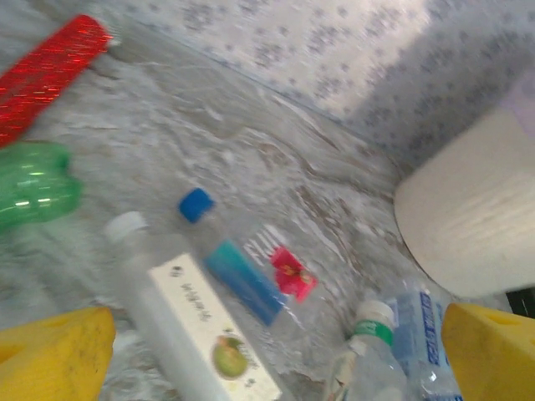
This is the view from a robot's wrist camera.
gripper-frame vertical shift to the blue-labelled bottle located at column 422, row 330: 19.7 centimeters down
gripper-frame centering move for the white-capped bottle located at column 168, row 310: 7.3 centimeters to the left / 9.2 centimeters down
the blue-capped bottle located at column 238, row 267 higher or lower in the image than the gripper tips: higher
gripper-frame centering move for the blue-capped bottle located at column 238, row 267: 3.2 centimeters to the left / 10.3 centimeters down
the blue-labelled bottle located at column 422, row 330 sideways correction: 15.4 centimeters to the right
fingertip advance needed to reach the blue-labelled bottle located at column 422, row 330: 18.2 centimeters
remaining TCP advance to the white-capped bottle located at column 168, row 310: 10.0 centimeters
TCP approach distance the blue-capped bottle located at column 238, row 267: 16.3 centimeters
